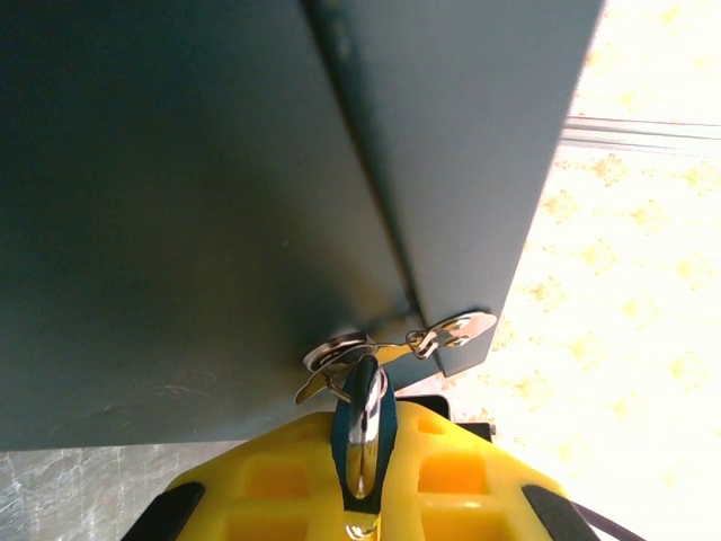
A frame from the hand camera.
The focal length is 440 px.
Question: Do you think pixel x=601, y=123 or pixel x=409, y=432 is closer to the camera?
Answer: pixel x=409, y=432

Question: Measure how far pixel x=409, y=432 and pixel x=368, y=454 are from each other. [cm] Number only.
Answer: 1.2

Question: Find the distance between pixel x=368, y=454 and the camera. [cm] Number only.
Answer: 7.0

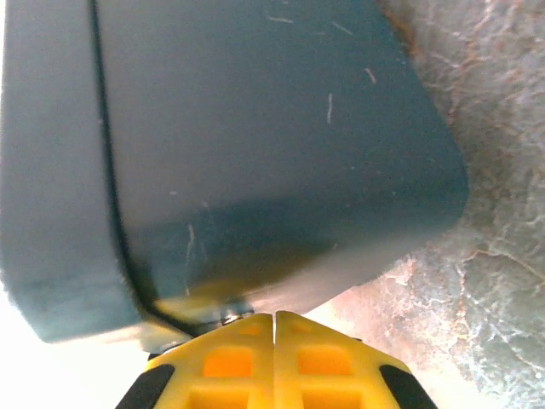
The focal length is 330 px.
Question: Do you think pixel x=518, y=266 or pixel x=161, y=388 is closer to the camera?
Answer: pixel x=161, y=388

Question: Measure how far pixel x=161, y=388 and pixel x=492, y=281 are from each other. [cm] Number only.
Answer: 8.2

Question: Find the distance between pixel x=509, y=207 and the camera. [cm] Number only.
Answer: 7.4

